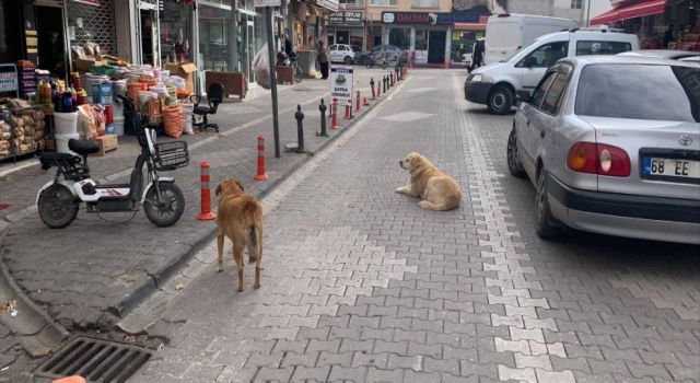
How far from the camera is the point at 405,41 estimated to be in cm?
5541

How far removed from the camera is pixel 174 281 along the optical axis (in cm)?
507

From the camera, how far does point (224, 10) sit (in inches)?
757

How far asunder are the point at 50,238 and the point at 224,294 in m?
2.07

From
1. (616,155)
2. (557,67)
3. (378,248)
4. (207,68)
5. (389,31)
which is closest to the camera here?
(616,155)

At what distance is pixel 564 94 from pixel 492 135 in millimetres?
7434

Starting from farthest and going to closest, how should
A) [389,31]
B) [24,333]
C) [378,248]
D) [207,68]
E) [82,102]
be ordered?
1. [389,31]
2. [207,68]
3. [82,102]
4. [378,248]
5. [24,333]

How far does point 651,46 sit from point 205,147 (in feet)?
62.6

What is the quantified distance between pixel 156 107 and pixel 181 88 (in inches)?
54.8

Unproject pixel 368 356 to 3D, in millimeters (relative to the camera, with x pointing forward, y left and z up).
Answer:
(3803, -113, -1029)

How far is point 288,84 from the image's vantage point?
25875mm

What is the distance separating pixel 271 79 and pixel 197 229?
4388 mm

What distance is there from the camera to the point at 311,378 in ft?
11.7

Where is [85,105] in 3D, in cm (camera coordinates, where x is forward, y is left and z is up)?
(929, 403, 131)

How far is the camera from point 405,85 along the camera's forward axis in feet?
93.6

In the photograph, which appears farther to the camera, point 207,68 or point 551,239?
point 207,68

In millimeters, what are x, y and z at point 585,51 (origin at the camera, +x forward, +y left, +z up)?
(16672, -6457, 3820)

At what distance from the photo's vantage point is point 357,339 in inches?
158

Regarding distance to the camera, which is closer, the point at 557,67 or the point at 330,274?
the point at 330,274

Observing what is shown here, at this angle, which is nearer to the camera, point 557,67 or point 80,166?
point 80,166

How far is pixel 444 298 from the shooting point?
4.70 m

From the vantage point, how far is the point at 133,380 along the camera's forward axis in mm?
3637

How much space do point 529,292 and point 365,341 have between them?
5.16 ft
